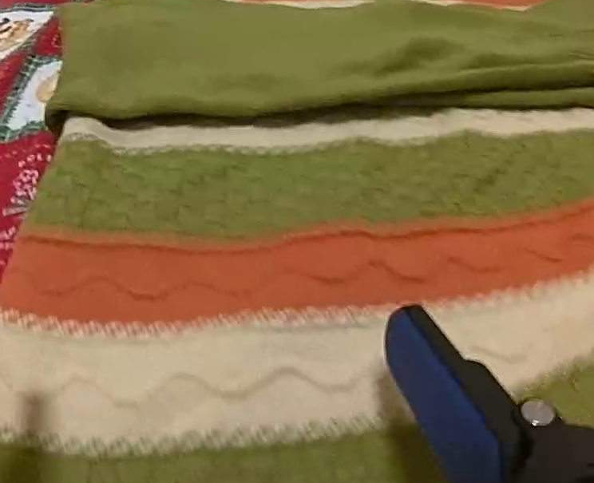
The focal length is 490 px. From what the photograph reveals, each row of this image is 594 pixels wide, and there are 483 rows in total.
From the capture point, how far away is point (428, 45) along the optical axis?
0.788ft

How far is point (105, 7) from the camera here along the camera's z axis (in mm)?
275

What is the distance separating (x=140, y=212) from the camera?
6.90 inches

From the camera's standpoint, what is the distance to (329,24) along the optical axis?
262mm

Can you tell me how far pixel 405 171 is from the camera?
200 millimetres

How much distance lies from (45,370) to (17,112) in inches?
6.74

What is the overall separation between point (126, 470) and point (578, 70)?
11.43 inches

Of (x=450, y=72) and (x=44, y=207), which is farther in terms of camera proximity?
(x=450, y=72)

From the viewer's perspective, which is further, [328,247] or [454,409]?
[328,247]

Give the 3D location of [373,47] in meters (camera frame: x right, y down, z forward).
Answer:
(0.043, -0.098, 0.238)

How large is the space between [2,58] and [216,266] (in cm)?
25.3

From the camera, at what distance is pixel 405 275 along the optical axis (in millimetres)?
167

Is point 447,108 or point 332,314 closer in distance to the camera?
point 332,314

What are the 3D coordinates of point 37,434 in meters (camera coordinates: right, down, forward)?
(-0.073, 0.061, 0.124)

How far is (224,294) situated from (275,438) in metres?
0.051

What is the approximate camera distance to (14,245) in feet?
0.521

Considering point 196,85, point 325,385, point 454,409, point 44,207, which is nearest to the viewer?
point 454,409

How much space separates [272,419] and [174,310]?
0.048 metres

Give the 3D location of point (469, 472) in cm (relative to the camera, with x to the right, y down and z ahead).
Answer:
(3.4, 4.2, 7.9)

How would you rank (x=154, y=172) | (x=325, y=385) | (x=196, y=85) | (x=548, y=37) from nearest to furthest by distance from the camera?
(x=325, y=385) < (x=154, y=172) < (x=196, y=85) < (x=548, y=37)

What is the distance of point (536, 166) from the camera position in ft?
0.675

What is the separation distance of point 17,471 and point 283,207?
0.425 feet

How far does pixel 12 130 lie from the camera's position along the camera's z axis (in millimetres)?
225
